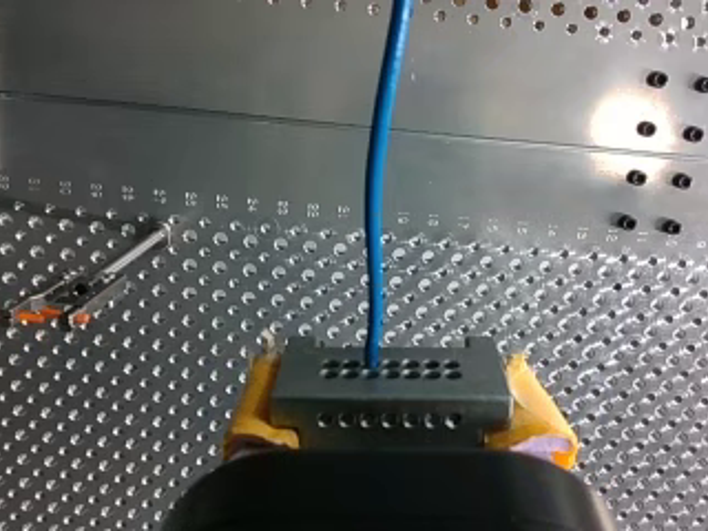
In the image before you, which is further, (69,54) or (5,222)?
(5,222)

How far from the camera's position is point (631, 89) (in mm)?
412

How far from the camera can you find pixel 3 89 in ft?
1.396

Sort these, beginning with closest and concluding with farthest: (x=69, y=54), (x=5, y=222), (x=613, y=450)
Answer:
(x=69, y=54) < (x=5, y=222) < (x=613, y=450)

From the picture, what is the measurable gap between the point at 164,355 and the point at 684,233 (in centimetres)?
36.4

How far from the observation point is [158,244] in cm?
44.3

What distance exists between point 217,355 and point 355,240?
0.128 meters

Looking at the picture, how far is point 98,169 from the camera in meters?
0.437

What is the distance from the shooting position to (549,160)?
1.398ft

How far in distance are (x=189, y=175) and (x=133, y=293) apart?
91mm

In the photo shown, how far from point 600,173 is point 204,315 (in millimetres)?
281

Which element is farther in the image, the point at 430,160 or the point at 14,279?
the point at 14,279

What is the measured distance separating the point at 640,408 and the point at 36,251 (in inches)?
17.08

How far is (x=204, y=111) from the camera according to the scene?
427 millimetres

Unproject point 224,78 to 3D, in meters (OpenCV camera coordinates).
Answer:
(-0.080, -0.115, 0.419)

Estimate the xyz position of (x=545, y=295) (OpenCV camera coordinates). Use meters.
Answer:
(0.132, 0.021, 0.454)

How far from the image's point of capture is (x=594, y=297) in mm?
452

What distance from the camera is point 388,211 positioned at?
0.439m

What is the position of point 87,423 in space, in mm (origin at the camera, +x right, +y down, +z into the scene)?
(-192, 114, 488)

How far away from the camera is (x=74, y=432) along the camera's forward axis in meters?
0.491

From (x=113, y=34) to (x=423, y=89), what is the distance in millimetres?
190

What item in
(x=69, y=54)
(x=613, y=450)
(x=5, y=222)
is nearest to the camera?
(x=69, y=54)
